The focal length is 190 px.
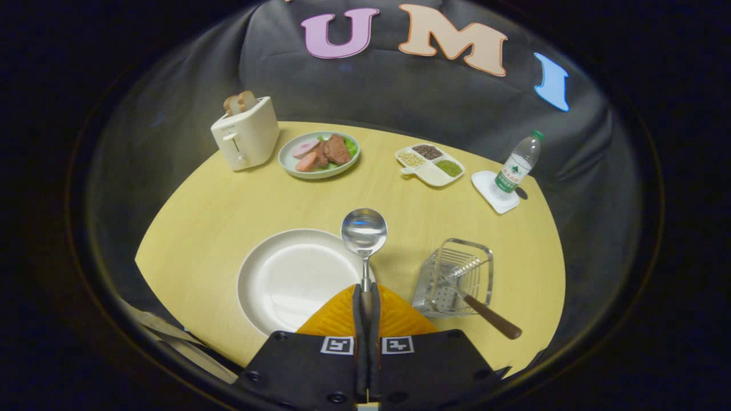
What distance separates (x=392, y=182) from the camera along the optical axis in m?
0.411

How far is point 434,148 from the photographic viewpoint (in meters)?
0.496

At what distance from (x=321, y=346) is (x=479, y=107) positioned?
26.93 inches

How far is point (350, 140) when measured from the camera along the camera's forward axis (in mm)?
473

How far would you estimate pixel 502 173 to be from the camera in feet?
1.148

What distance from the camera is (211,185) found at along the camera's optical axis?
15.51 inches

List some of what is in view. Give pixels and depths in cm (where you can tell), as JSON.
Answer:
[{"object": "white toaster", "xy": [245, 137], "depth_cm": 34.0}, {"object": "yellow round table", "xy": [229, 205], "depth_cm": 35.4}, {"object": "metal spoon", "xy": [363, 231], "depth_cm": 16.9}, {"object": "water bottle", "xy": [518, 166]}, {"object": "brown handle", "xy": [492, 319]}, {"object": "white plate", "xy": [285, 279], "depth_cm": 25.6}]

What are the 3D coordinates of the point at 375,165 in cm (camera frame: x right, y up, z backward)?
(1.7, 13.3, -44.7)

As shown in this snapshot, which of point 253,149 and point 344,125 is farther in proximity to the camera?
point 344,125

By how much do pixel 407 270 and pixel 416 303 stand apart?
73 millimetres

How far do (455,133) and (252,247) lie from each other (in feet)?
2.253

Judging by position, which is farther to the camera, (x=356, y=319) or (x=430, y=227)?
(x=430, y=227)

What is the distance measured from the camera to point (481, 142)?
20.53 inches

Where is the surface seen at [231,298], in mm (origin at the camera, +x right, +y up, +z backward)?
(-241, -172, -226)

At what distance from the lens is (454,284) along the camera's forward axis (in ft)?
0.880

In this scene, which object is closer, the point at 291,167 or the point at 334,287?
the point at 334,287

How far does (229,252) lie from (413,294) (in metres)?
0.345

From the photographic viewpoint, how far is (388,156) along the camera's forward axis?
477 mm
